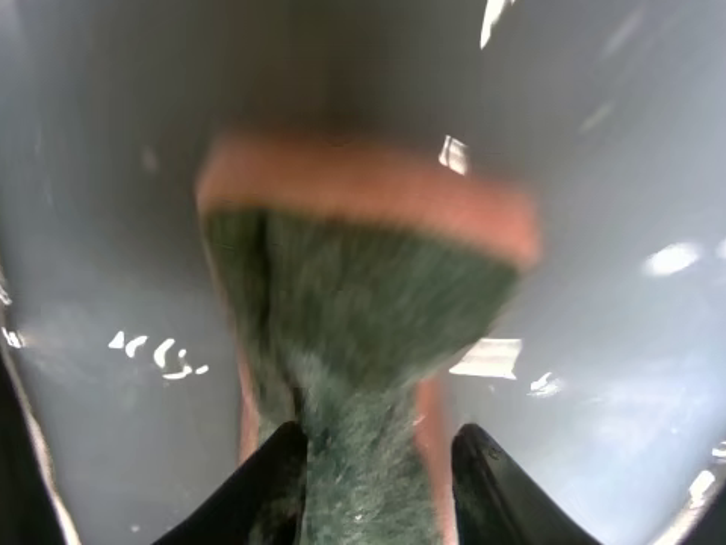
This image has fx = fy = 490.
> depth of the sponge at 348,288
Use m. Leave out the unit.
0.088
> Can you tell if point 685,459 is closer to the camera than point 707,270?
no
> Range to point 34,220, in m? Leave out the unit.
0.102
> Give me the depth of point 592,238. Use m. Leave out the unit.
0.096
